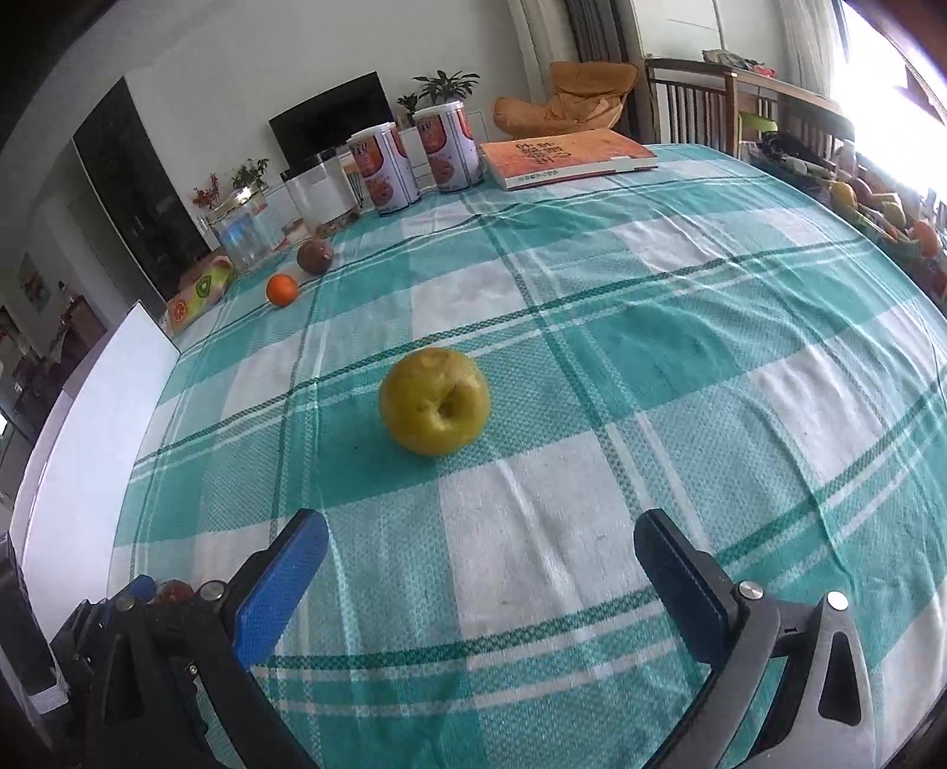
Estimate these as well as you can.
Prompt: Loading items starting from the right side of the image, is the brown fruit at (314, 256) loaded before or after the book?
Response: After

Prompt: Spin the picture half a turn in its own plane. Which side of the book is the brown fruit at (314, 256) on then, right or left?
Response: Right

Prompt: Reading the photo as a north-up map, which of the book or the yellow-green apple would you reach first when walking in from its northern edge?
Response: The book

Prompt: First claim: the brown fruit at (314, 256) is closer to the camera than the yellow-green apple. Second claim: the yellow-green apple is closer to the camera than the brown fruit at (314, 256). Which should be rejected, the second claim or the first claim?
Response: The first claim

